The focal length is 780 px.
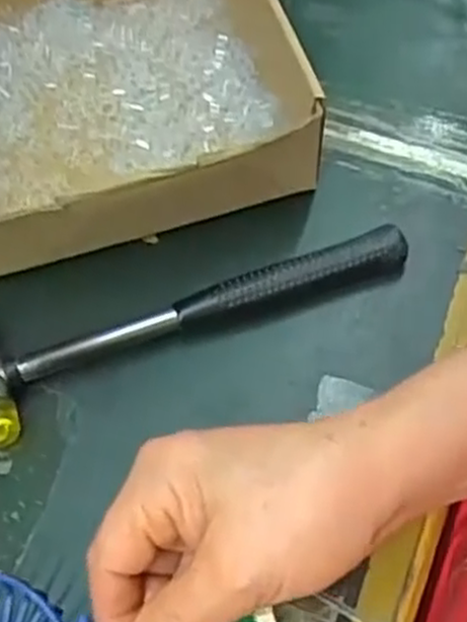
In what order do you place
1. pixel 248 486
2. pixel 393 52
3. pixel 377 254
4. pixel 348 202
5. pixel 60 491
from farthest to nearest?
1. pixel 393 52
2. pixel 348 202
3. pixel 377 254
4. pixel 60 491
5. pixel 248 486

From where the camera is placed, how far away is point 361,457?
0.271m

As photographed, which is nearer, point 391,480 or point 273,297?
point 391,480

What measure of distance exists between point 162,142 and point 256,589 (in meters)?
0.270

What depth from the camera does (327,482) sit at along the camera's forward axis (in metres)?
0.265

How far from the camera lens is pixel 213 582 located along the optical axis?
0.256m

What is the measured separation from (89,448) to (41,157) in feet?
0.582

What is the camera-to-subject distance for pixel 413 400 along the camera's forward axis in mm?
285

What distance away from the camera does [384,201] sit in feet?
1.445

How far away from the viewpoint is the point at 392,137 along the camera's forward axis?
18.18 inches

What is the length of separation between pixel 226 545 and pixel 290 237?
0.754ft

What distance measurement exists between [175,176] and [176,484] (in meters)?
0.164

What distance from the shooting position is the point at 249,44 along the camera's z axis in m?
0.477

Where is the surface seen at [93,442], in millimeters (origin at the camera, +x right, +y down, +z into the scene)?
(-67, 63, 373)

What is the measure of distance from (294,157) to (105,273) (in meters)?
0.119

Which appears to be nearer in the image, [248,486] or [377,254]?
[248,486]

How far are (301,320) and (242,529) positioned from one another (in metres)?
0.162

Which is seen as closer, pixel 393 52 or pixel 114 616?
pixel 114 616

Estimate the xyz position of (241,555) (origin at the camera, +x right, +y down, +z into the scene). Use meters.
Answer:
(0.003, 0.080, 0.255)

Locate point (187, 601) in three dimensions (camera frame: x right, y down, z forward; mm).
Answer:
(-15, 97, 261)

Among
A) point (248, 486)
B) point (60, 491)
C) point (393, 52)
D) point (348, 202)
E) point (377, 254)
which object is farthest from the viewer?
point (393, 52)

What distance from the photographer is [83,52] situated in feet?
1.565

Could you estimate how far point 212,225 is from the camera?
437 millimetres
